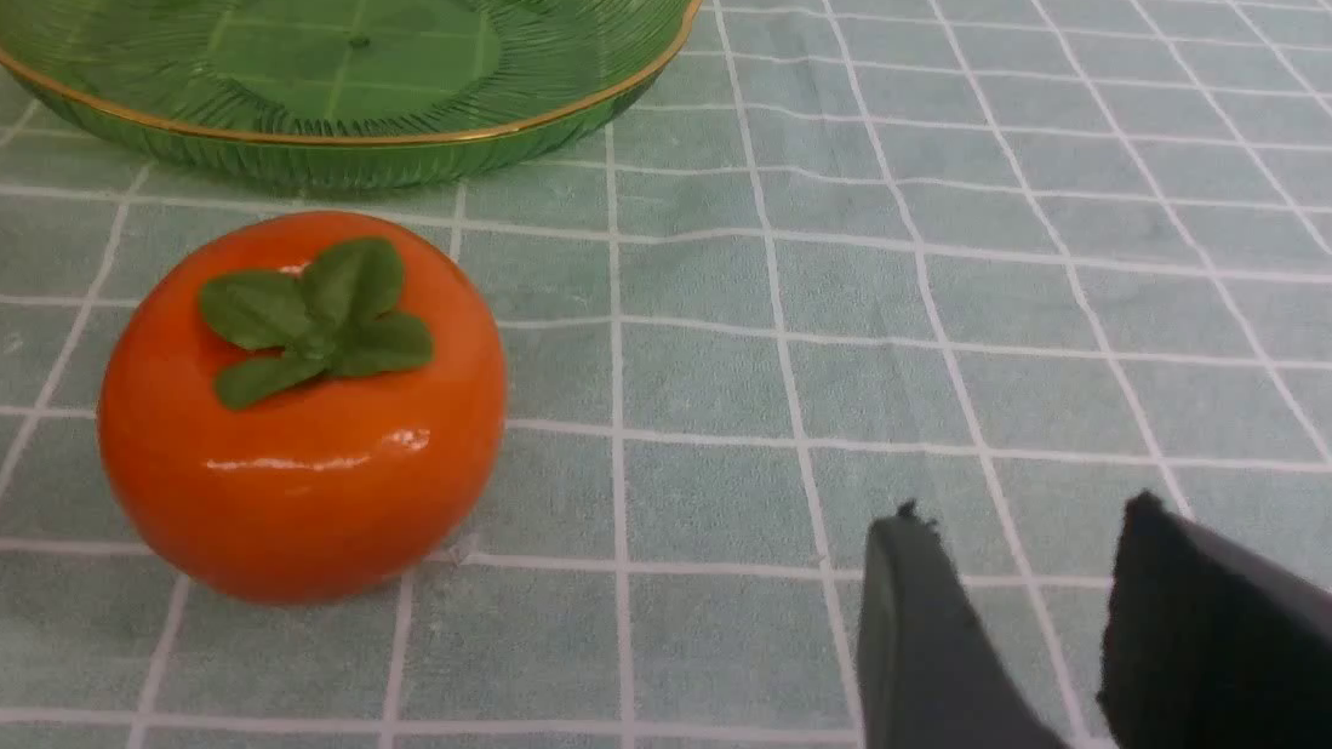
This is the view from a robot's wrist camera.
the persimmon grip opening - 8.1 cm.
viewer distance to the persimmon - 20.4 cm.
